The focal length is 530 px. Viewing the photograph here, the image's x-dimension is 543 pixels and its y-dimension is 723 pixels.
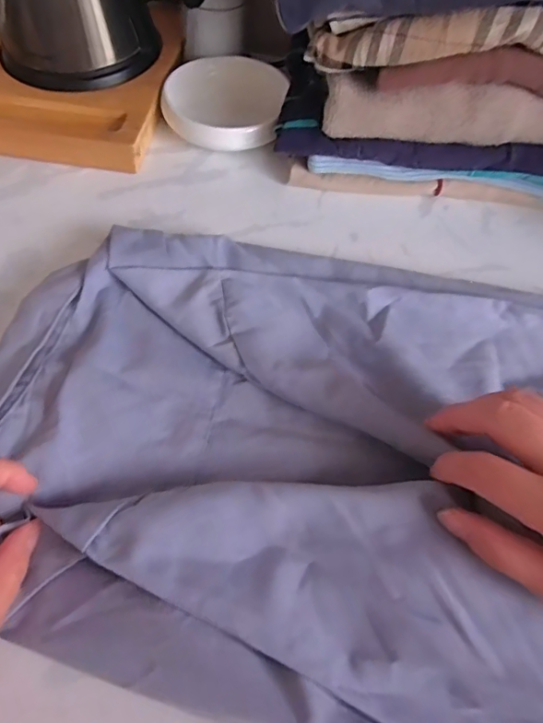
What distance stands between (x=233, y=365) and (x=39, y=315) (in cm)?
12.8

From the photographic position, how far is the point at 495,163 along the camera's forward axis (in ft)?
1.32

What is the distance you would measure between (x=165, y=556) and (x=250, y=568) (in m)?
0.04

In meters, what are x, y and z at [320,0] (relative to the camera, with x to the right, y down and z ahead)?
(0.033, -0.238, 0.325)

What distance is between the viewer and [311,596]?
265 mm

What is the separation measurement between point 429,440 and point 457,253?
183mm

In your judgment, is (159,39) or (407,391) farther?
(159,39)

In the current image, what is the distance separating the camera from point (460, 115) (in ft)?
1.24

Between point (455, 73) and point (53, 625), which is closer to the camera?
point (53, 625)

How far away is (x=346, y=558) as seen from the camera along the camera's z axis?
10.85 inches

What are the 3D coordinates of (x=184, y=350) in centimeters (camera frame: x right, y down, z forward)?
(-5.6, -0.8, 33.3)

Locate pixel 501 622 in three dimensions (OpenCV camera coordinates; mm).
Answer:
(105, 118, 266)

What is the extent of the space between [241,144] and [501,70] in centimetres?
20.2

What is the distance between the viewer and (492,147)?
40.2cm

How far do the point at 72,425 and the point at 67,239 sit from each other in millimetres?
168

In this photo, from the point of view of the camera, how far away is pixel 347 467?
1.033 ft

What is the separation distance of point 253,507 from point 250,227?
0.751 feet

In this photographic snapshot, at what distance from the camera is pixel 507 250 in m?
0.43

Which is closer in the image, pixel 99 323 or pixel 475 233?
pixel 99 323

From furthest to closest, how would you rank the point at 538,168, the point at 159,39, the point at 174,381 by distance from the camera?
the point at 159,39 > the point at 538,168 > the point at 174,381

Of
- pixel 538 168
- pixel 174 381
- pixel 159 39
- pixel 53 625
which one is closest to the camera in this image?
pixel 53 625

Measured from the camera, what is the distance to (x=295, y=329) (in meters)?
0.36

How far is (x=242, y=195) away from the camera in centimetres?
43.1
